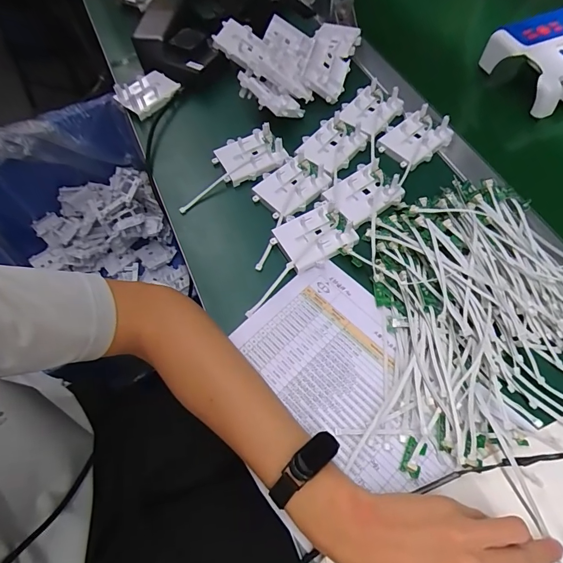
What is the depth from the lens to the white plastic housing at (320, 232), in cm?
43.1
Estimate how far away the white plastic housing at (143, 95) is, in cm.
55.4
